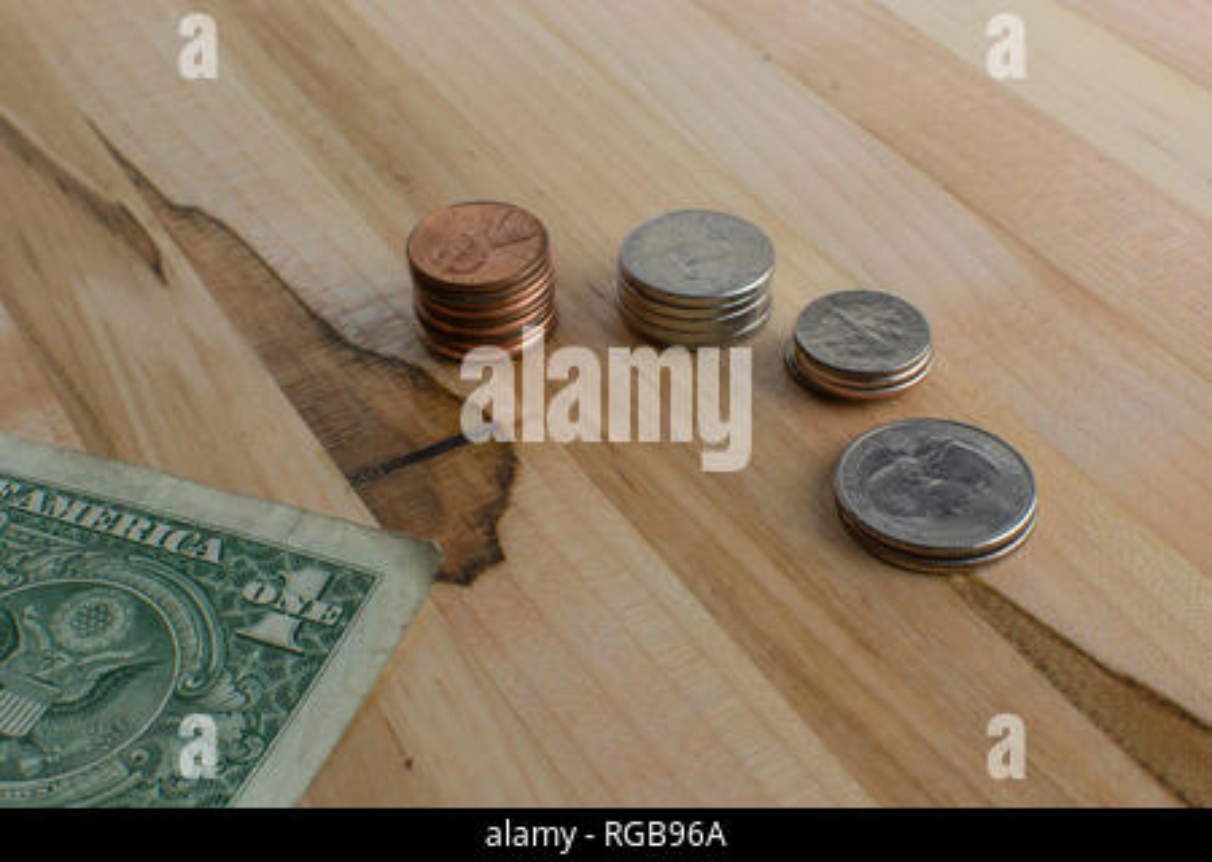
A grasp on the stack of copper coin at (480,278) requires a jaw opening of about 1.8 centimetres.
